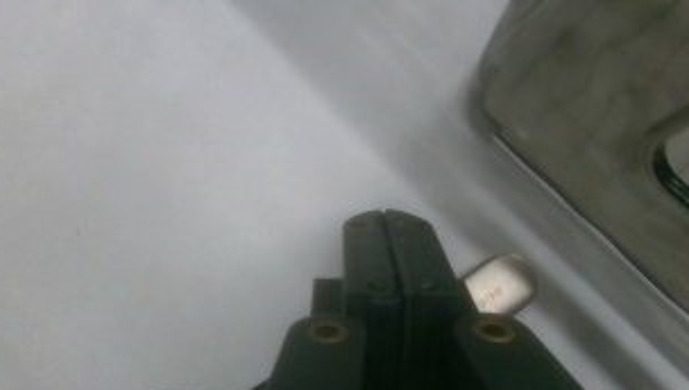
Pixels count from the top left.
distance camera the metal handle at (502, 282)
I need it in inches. 4.3
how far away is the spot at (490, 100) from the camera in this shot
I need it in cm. 11.2
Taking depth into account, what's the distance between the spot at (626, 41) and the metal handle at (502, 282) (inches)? 2.3
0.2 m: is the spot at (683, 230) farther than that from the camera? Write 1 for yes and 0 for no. 0
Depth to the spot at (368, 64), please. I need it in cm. 12.4
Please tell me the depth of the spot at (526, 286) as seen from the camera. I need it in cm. 11.0
